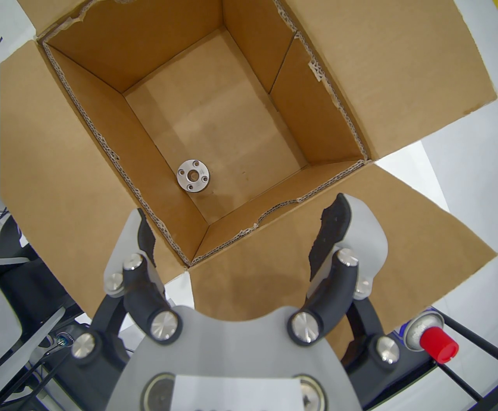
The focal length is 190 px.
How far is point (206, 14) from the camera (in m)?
0.27
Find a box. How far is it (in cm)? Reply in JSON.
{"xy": [288, 97], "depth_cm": 26.8}
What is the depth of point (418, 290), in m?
0.11
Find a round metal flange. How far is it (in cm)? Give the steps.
Position in the image: (192, 174)
Endpoints: (181, 164), (204, 187)
Apparent span = √((204 - 181)² + (187 - 164)²) = 33 px
True span ≈ 5.6 cm
Depth = focal length · true span / apparent span = 190 · 5.6 / 33 = 32.2 cm
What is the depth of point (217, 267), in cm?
19.1
